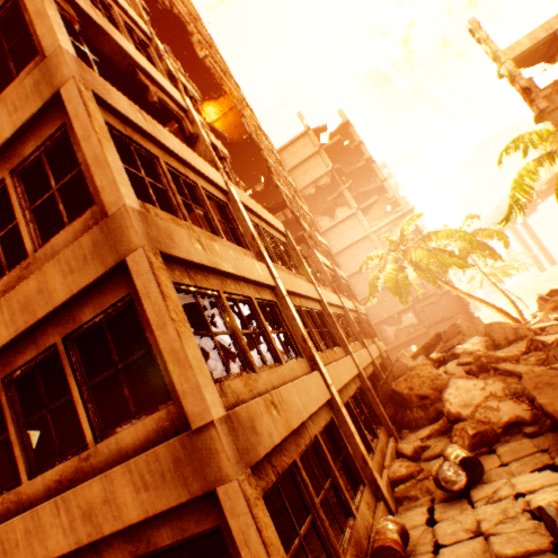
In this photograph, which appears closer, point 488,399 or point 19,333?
point 19,333

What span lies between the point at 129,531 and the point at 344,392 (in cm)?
692

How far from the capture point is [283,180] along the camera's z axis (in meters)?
26.1

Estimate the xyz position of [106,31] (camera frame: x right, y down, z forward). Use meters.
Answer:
(-3.74, -5.34, 7.98)

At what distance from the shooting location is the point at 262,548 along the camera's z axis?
3.62m

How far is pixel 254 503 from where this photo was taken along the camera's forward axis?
383 cm

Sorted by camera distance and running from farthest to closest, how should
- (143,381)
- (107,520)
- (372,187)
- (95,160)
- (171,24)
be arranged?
(372,187)
(171,24)
(143,381)
(95,160)
(107,520)

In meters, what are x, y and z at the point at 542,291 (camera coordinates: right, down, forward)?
(49.92, 2.53, 69.25)

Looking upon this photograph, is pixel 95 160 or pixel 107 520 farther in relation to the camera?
pixel 95 160

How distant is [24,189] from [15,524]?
4.99 m

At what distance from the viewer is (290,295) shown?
1052cm

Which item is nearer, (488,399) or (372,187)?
(488,399)

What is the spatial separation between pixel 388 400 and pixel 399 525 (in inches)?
337

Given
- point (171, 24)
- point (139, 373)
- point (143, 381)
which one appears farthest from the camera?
point (171, 24)

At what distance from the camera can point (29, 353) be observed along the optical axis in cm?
526

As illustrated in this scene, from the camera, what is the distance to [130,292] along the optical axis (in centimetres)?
477

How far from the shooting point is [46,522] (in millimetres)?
4609

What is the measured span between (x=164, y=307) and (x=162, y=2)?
22.5 metres

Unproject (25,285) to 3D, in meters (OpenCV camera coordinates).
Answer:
(-3.76, 0.11, 5.27)

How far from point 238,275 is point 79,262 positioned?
9.80 ft

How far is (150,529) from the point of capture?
4.22 m

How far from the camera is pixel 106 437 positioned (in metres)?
4.68

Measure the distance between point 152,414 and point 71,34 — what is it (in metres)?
8.34
